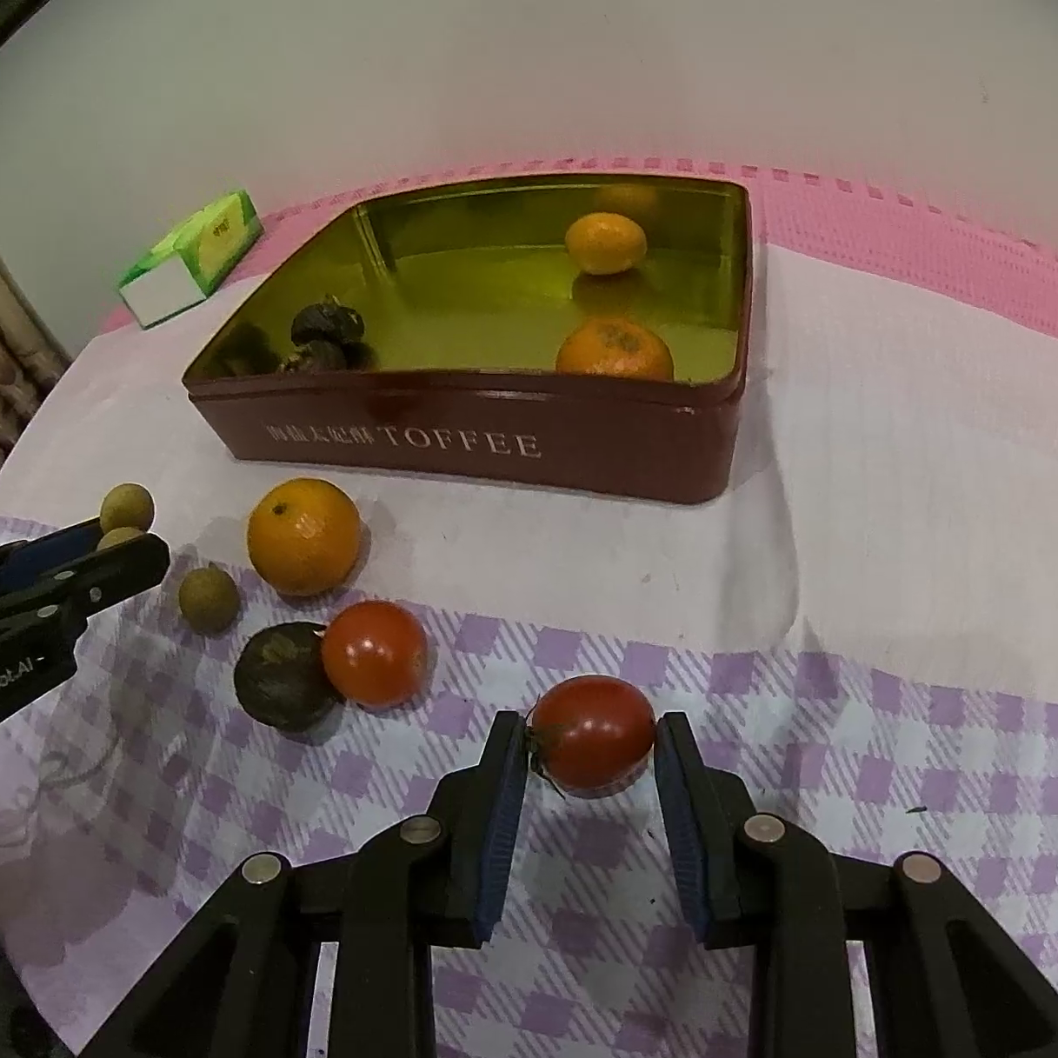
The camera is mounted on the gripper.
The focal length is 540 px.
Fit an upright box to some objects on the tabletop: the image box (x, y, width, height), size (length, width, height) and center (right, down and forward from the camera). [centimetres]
dark green round fruit: [234, 622, 106, 111], [3.4, 2.9, 2.5], [-7.4, 4.7, 15.0] cm

